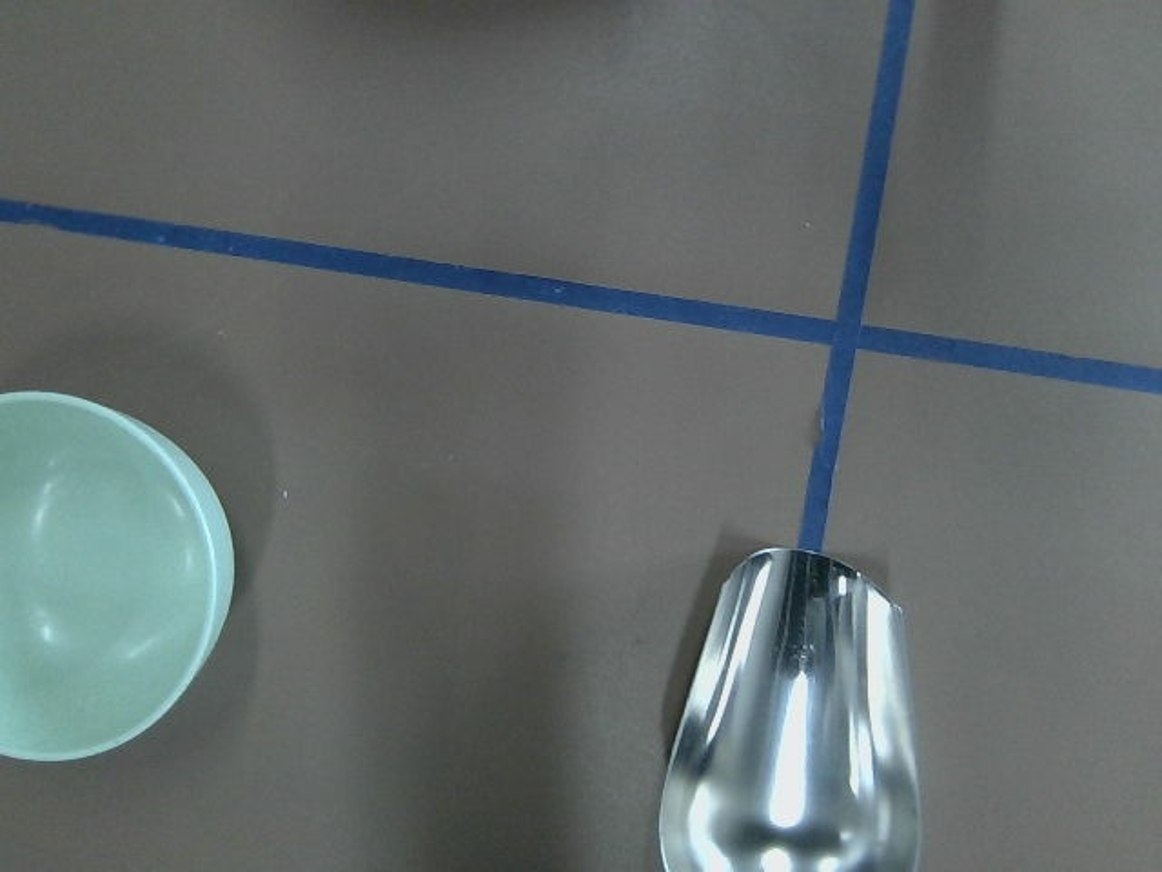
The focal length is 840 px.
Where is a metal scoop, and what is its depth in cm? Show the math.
Position in the image: (792, 758)
Edges: (685, 710), (910, 710)
Apparent size = 910 - 685 = 225 px
Actual size ~ 8.9 cm
Depth = focal length * actual size / apparent size = 840 * 8.9 / 225 = 33.2 cm
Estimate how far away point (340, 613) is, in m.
0.36
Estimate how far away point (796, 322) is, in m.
0.34
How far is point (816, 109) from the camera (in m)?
0.34
